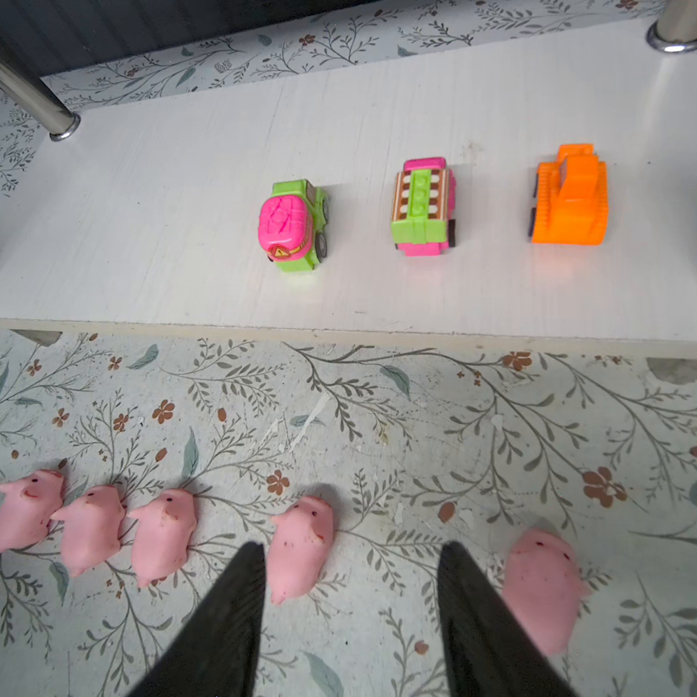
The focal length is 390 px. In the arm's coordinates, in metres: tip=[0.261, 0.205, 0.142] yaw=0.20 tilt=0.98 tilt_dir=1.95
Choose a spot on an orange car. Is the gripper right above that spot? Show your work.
Orange car: at (571, 182)
Spot straight below the gripper: (412, 560)
Gap right in the picture ~ 0.088 m
Gap up in the picture ~ 0.129 m
Picture right, in the arm's axes = (cos(yaw), sin(yaw)) = (cos(0.20), sin(0.20)) = (0.980, 0.199)
Picture up, in the arm's axes = (-sin(yaw), cos(yaw)) = (-0.199, 0.980)
Move = gap right * picture right + gap up * picture up = 0.088 * (0.980, 0.199) + 0.129 * (-0.199, 0.980) = (0.061, 0.144) m
New position = tip + move = (0.261, 0.205) + (0.061, 0.144) = (0.322, 0.349) m
Distance to move = sqrt(0.061**2 + 0.144**2) = 0.156 m
Lined up (within 0.02 m)? 0.156 >= 0.02, so no
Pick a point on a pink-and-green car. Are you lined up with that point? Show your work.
Pink-and-green car: at (293, 214)
Spot straight below the gripper: (412, 560)
Gap right in the picture ~ -0.035 m
Gap up in the picture ~ 0.142 m
Picture right, in the arm's axes = (cos(yaw), sin(yaw)) = (cos(0.20), sin(0.20)) = (0.980, 0.199)
Picture up, in the arm's axes = (-sin(yaw), cos(yaw)) = (-0.199, 0.980)
Move = gap right * picture right + gap up * picture up = -0.035 * (0.980, 0.199) + 0.142 * (-0.199, 0.980) = (-0.063, 0.132) m
New position = tip + move = (0.261, 0.205) + (-0.063, 0.132) = (0.198, 0.337) m
Distance to move = sqrt((-0.063)**2 + 0.132**2) = 0.146 m
Lined up (within 0.02 m)? 0.146 >= 0.02, so no
